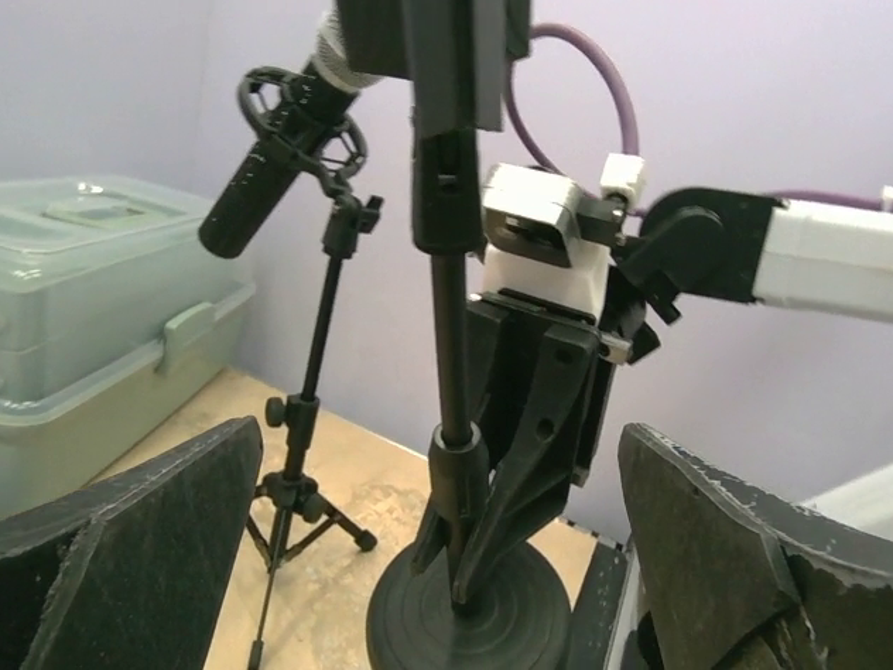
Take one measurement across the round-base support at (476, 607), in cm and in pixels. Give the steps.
Real size ≈ 10.4 cm
Endpoints: (369, 607), (568, 607)
Size in the image = 568 − 369 = 199 px
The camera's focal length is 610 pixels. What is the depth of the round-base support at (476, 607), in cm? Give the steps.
Distance from the camera = focal length × real size ÷ size in the image = 610 × 10.4 ÷ 199 = 31.9 cm
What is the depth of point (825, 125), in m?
0.579
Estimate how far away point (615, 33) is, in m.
0.633
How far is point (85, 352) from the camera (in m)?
0.464
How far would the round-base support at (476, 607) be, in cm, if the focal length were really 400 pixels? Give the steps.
Distance from the camera = focal length × real size ÷ size in the image = 400 × 10.4 ÷ 199 = 20.9 cm
